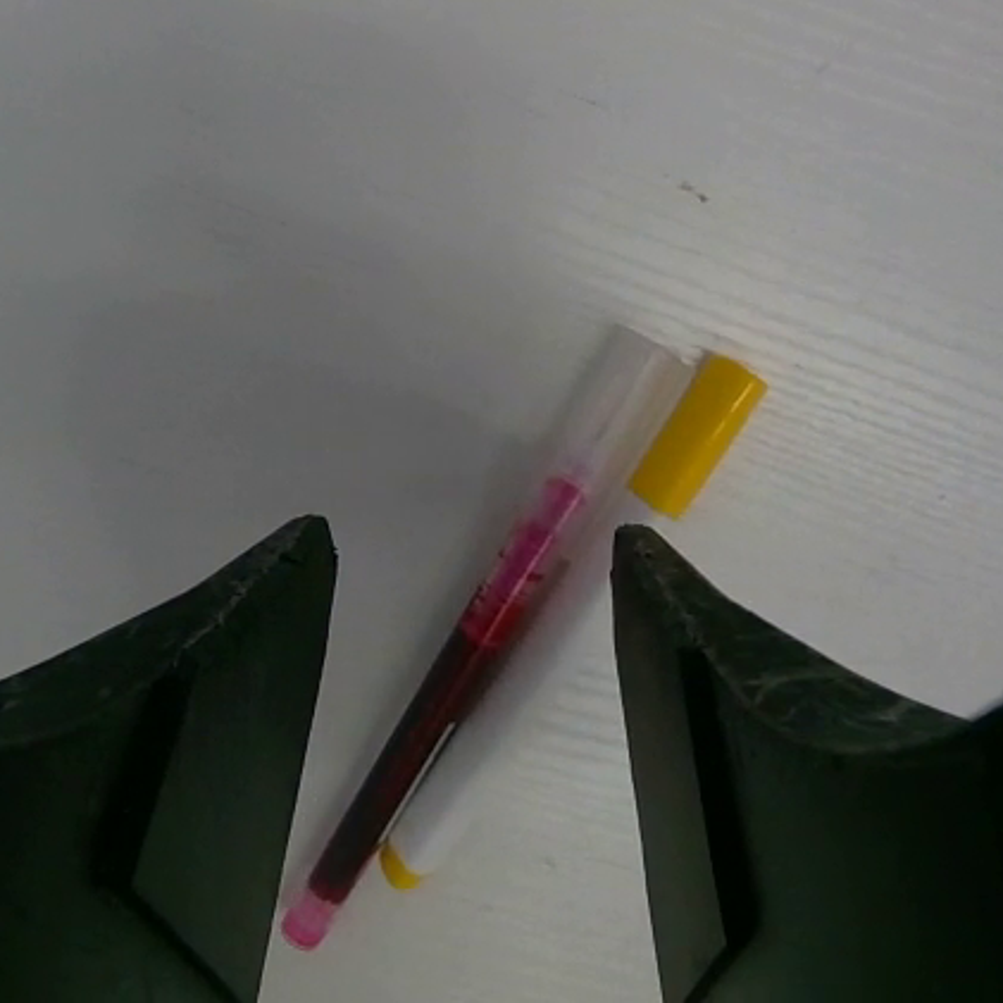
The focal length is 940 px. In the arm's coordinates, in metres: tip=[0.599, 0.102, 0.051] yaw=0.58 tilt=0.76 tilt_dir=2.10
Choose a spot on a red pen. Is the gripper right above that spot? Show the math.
Red pen: pixel (470, 649)
Where the gripper would land: (467, 508)
Offset right in the image ≈ 0.000 m
Offset up in the image ≈ -0.027 m
Image right, in the arm's axes = (cos(yaw), sin(yaw)) = (cos(0.58), sin(0.58)) = (0.836, 0.548)
Image up, in the arm's axes = (-sin(yaw), cos(yaw)) = (-0.548, 0.836)
Move = offset right · image right + offset up · image up = 0.000 · (0.836, 0.548) + (-0.027) · (-0.548, 0.836) = (0.015, -0.023) m
Target = tip + move = (0.599, 0.102) + (0.015, -0.023) = (0.614, 0.079) m
Length of the move = √(0.015² + (-0.023)²) = 0.027 m
Lined up (within 0.02 m)? 0.027 ≥ 0.02, so no
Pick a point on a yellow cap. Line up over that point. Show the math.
Yellow cap: pixel (694, 432)
Where the gripper would land: (467, 508)
Offset right in the image ≈ 0.041 m
Offset up in the image ≈ 0.015 m
Image right, in the arm's axes = (cos(yaw), sin(yaw)) = (cos(0.58), sin(0.58)) = (0.836, 0.548)
Image up, in the arm's axes = (-sin(yaw), cos(yaw)) = (-0.548, 0.836)
Move = offset right · image right + offset up · image up = 0.041 · (0.836, 0.548) + 0.015 · (-0.548, 0.836) = (0.026, 0.035) m
Target = tip + move = (0.599, 0.102) + (0.026, 0.035) = (0.625, 0.137) m
Length of the move = √(0.026² + 0.035²) = 0.044 m
Lined up before moving (within 0.02 m)? 0.044 ≥ 0.02, so no
